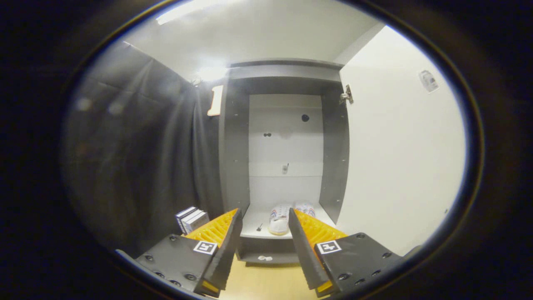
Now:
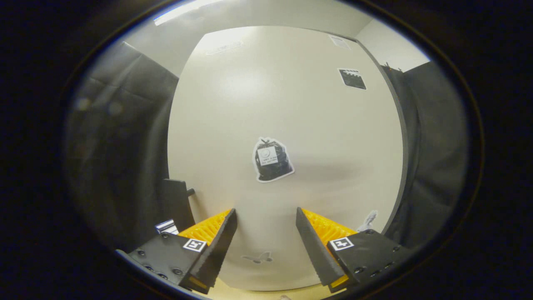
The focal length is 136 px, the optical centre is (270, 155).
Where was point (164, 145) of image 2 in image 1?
[178, 145]
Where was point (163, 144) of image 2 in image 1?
[177, 144]
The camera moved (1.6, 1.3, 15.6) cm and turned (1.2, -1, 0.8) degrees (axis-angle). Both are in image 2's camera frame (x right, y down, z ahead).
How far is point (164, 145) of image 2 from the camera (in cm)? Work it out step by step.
In image 1: (178, 145)
Lens distortion: too large to triangulate
Depth ~ 62.8 cm
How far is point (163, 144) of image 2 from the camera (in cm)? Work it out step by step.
In image 1: (177, 144)
Lens distortion: too large to triangulate
Depth ~ 62.2 cm
